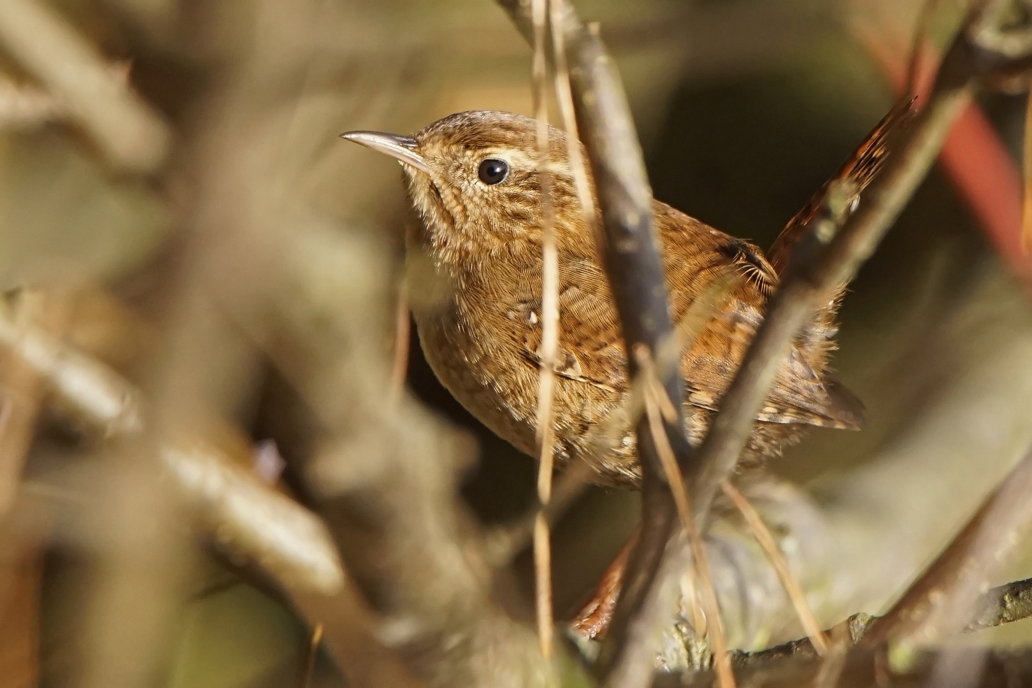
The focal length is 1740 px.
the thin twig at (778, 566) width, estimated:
2 millimetres
